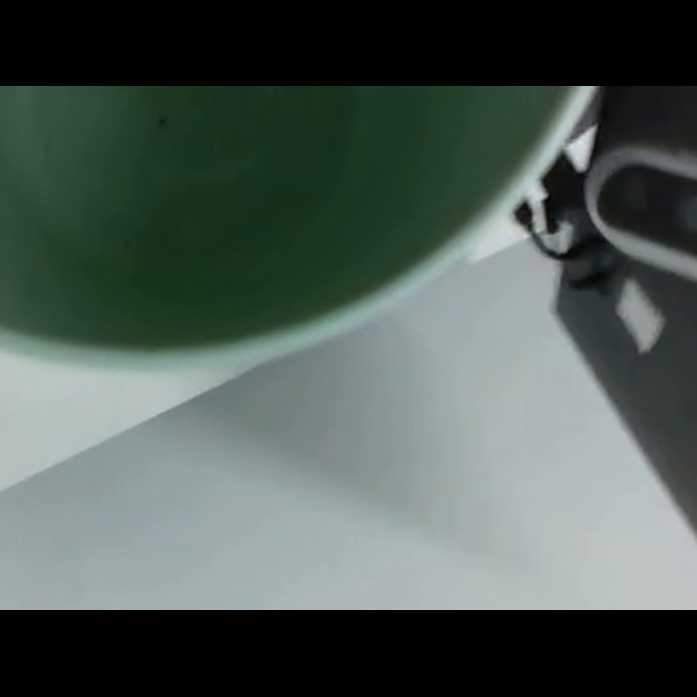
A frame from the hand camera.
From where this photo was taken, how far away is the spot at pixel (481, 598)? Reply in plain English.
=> Measured from the camera, the spot at pixel (481, 598) is 1045 millimeters away.
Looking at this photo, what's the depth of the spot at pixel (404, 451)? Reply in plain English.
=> From where the picture was taken, the spot at pixel (404, 451) is about 1120 millimeters away.
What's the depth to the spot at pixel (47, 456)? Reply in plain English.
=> The range from the camera to the spot at pixel (47, 456) is 1127 millimeters.
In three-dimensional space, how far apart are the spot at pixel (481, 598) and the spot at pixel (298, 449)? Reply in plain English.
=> Between the spot at pixel (481, 598) and the spot at pixel (298, 449), the distance is 218 millimeters.
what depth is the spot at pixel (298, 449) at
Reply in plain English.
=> In this image, the depth of the spot at pixel (298, 449) is roughly 1138 millimeters.
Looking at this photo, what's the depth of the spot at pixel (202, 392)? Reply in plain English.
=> Relative to the camera, the spot at pixel (202, 392) sits at a depth of 1149 millimeters.
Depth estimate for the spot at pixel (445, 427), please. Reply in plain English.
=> The range from the camera to the spot at pixel (445, 427) is 1125 millimeters.
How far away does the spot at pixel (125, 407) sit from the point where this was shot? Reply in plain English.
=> The range from the camera to the spot at pixel (125, 407) is 1118 millimeters.
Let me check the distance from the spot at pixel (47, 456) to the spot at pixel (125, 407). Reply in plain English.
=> Going straight from the spot at pixel (47, 456) to the spot at pixel (125, 407) covers 87 millimeters.
